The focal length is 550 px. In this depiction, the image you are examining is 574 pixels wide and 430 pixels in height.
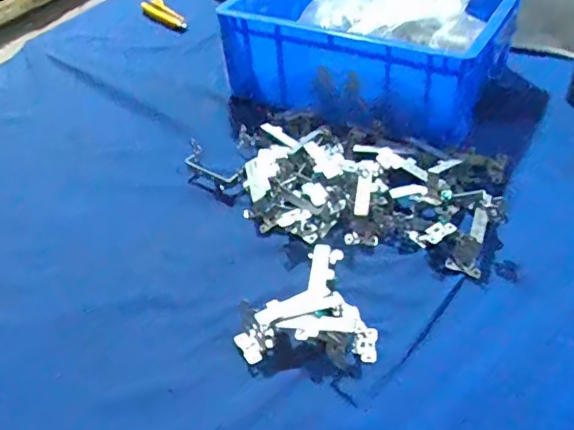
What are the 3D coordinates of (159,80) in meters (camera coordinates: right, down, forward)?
(-0.196, -0.207, 0.851)

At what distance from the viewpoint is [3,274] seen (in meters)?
0.618

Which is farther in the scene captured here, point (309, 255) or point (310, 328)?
point (309, 255)

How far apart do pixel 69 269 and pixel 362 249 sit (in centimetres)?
31.7

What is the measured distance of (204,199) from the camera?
64.9 centimetres

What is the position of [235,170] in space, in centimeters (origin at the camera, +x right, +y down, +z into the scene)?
(-6.2, -5.3, 66.0)

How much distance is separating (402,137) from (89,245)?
38.9 cm

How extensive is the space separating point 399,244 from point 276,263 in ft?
0.424

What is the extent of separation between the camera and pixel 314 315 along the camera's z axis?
0.468m

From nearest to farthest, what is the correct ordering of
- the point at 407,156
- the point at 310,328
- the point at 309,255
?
the point at 310,328 < the point at 309,255 < the point at 407,156

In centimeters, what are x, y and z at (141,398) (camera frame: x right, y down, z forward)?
(-13.1, 16.5, 49.4)

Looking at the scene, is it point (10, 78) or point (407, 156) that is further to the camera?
point (10, 78)

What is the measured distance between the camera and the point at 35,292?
0.581m

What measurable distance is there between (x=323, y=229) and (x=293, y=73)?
0.238 metres

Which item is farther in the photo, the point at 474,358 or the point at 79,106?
the point at 79,106

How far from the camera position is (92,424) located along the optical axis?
0.484 metres

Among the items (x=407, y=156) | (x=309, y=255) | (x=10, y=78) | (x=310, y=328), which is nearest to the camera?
(x=310, y=328)

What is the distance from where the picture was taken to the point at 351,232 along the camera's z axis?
57.3 centimetres

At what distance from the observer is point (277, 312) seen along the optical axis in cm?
47.6

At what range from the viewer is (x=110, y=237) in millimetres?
642

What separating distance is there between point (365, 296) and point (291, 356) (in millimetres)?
100

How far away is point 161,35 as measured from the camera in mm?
974

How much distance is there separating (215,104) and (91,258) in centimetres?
28.8
